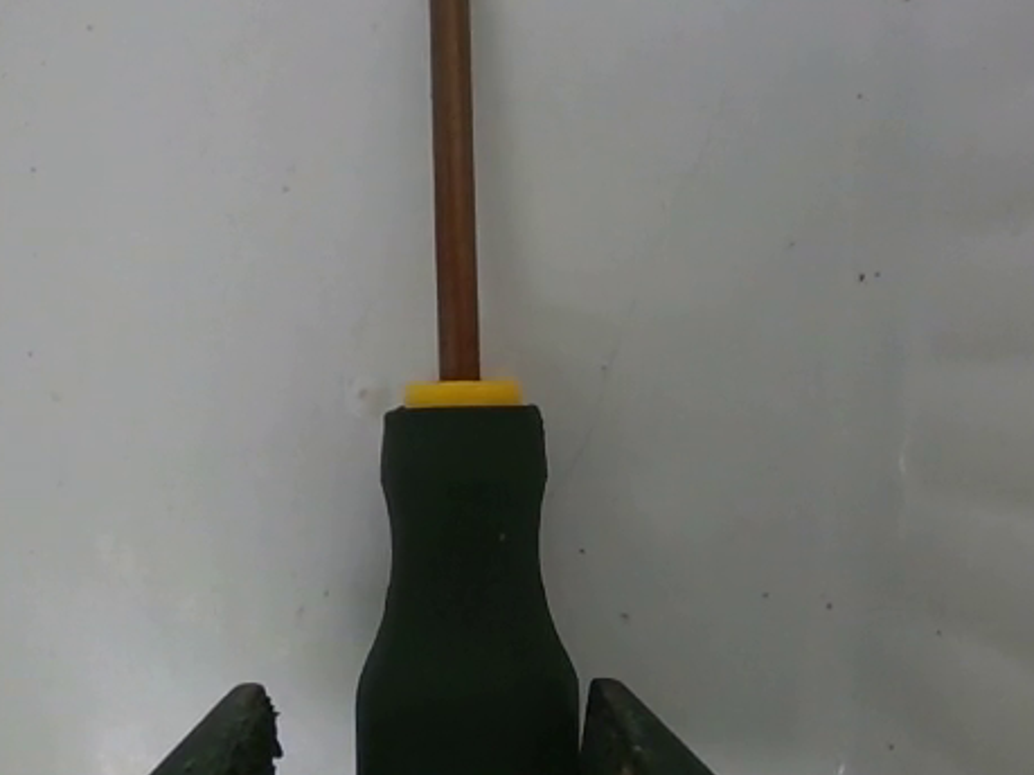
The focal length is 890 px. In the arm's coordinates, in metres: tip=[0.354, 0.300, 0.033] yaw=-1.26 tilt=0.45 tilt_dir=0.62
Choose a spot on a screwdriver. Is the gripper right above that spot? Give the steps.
Screwdriver: at (469, 699)
Going straight down, the gripper lands at: (428, 731)
Error right in the picture ≈ 0.005 m
Error up in the picture ≈ 0.005 m
Picture right, in the arm's axes = (cos(yaw), sin(yaw)) = (cos(-1.26), sin(-1.26)) = (0.306, -0.952)
Picture up, in the arm's axes = (-sin(yaw), cos(yaw)) = (0.952, 0.306)
Move = error right × picture right + error up × picture up = 0.005 × (0.306, -0.952) + 0.005 × (0.952, 0.306) = (0.006, -0.003) m
New position = tip + move = (0.354, 0.300) + (0.006, -0.003) = (0.360, 0.297) m
Length of the move = √(0.006² + (-0.003)²) = 0.007 m
Lined up (within 0.02 m)? 0.007 < 0.02, so yes
